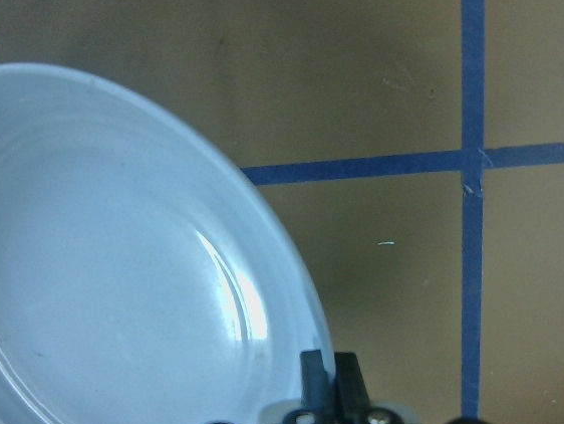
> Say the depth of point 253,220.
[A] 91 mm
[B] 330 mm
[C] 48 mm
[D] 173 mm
D
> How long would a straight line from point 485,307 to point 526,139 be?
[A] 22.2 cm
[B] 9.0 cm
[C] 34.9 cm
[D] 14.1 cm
B
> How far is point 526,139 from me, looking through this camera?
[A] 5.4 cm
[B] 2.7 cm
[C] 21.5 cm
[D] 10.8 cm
C
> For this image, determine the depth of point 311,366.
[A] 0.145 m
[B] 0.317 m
A
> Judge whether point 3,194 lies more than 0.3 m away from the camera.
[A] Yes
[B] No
B
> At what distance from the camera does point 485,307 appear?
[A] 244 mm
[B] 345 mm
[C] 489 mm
A
